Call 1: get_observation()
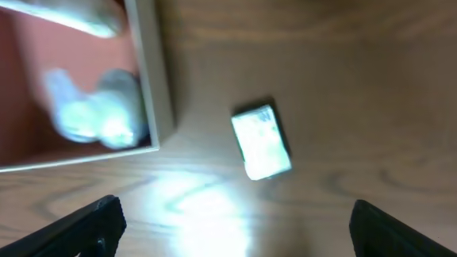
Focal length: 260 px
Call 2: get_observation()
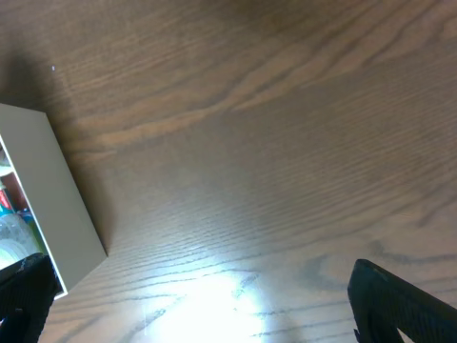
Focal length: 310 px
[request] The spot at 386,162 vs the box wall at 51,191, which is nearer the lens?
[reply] the box wall at 51,191
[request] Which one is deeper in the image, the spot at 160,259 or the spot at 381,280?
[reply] the spot at 160,259
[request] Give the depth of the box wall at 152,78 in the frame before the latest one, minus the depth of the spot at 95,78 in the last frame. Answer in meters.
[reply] -0.057 m
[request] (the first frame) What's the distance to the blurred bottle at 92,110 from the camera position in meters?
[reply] approx. 0.202 m
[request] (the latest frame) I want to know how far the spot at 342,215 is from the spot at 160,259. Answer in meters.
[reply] approx. 0.210 m
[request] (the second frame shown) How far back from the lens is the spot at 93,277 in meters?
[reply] approx. 0.355 m
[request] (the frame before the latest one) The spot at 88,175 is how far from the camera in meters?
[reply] approx. 0.374 m
